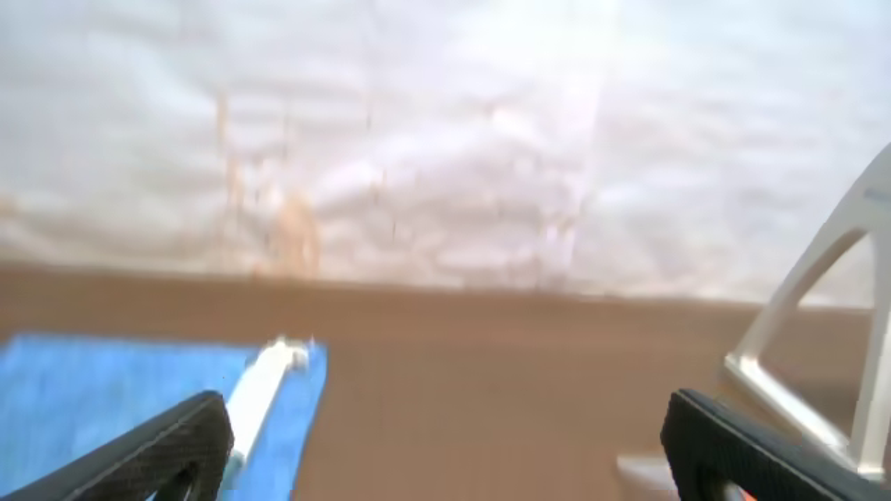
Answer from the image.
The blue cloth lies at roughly 14.6 inches from the camera.
